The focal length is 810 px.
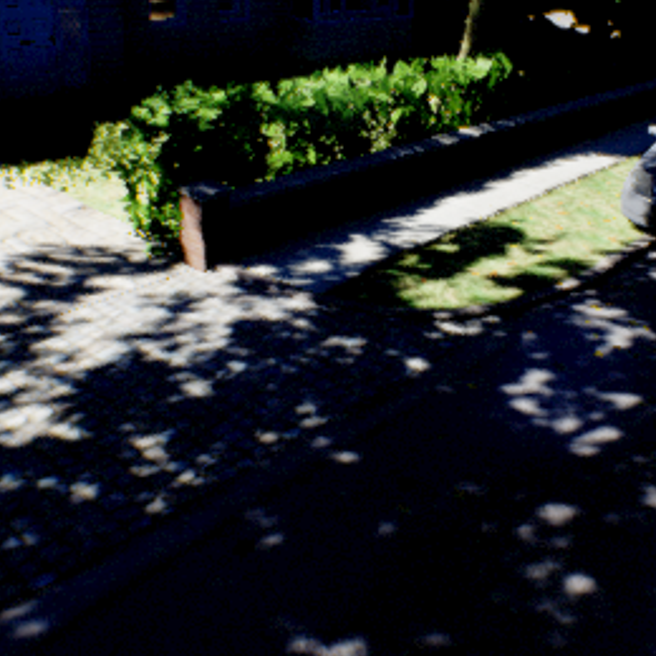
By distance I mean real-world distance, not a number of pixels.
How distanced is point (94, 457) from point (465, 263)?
5079 millimetres

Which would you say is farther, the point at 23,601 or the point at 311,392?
the point at 311,392

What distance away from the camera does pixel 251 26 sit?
69.8 ft

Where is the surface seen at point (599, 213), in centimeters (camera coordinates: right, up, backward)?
(414, 174, -1172)

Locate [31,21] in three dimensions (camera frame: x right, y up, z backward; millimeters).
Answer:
(-5790, 6133, -16223)

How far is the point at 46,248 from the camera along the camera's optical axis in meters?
10.2

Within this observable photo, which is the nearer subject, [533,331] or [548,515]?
[548,515]

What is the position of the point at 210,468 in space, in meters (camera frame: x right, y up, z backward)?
(-0.85, -1.03, -6.63)

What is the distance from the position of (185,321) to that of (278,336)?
39.6 inches

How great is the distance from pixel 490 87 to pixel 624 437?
8.11 m

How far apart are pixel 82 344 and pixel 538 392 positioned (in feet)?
14.4

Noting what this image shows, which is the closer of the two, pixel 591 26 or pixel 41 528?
pixel 41 528

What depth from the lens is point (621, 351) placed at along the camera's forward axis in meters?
8.29

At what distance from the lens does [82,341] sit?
827 cm

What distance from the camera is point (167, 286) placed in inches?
370

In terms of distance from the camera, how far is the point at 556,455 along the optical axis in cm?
679

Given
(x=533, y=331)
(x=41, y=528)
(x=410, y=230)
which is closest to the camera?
(x=41, y=528)

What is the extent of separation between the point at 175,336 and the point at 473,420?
308 cm

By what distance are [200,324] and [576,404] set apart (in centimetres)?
384

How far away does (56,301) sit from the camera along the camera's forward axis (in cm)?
905

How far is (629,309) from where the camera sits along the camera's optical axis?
9.20m

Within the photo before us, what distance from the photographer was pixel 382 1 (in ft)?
80.0

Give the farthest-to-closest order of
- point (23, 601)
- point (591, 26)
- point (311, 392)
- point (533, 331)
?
1. point (591, 26)
2. point (533, 331)
3. point (311, 392)
4. point (23, 601)
